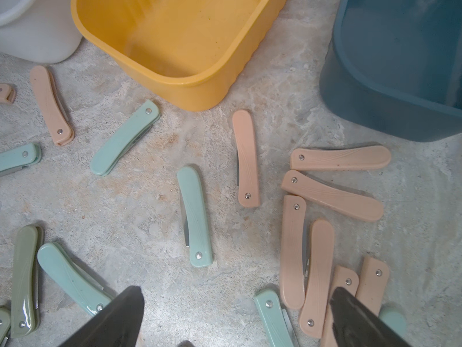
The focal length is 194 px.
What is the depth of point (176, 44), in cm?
24.1
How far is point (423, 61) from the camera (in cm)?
21.9
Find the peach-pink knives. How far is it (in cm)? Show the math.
Position in the image: (316, 270)
Endpoints: (308, 277), (330, 280)
Size in the image = √((330 − 308)² + (280 − 277)²) = 22 px
Physical size ≈ 2.0 cm
Depth = focal length × physical size / size in the image = 194 × 2.0 / 22 = 17.6 cm
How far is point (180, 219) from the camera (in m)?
0.21
